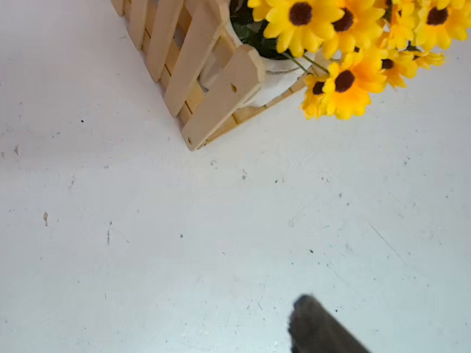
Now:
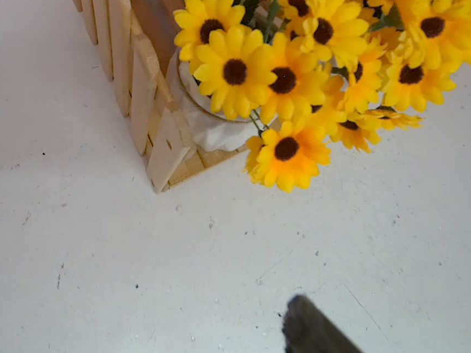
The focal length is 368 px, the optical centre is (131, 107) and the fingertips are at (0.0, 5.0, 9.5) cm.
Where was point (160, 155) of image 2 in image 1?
[213, 105]
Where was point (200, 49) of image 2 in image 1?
out of view
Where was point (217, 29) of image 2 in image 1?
out of view
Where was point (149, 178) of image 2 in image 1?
[185, 137]
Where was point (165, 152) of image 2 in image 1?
[226, 98]
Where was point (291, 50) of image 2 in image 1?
out of view
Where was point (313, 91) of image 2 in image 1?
[371, 27]
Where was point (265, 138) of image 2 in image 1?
[330, 71]
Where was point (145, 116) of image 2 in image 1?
[192, 72]
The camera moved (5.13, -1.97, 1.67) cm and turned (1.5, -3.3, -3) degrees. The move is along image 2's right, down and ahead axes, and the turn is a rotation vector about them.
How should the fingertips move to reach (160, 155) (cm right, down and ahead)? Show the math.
Same point in image 1: (213, 105)
Lens distortion: small
With the camera's turn undone = (213, 105) rotated by (-1.5, 3.3, 3) degrees = (235, 120)
Shift in x = 235 - 160 = 75 px
Pixels from centre = 235 - 131 = 104 px
Depth = (focal length * move right - pixels from centre * move ahead) / shift = (368 * 5.13 - 104 * 1.67) / 75 = (1887.84 - 173.68) / 75 = 1714.16 / 75 = 22.9 cm
Right of the camera = (x - centre x) * depth / focal length = (160 - 131) * 22.9 / 368 = 1.8 cm
Down from the camera = (y - centre y) * depth / focal length = (155 - 107) * 22.9 / 368 = 3.0 cm
From the fingertips = (right, down, depth) - fingertips = (1.8, 3.0, 22.9) - (0.0, 5.0, 9.5) = (1.8, -2.0, 13.4) cm
Would closing now pinch that exact spot? no
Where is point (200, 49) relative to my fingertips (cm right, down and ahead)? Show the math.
Same point in image 1: out of view, so can't triangulate
Estimated depth ~ 16.7 cm
Right of the camera ~ 3.1 cm
Down from the camera ~ -2.4 cm
From the fingertips = (right, down, depth) - fingertips = (3.1, -2.4, 16.7) - (0.0, 5.0, 9.5) = (3.1, -7.4, 7.2) cm
Would closing now pinch that exact spot? no
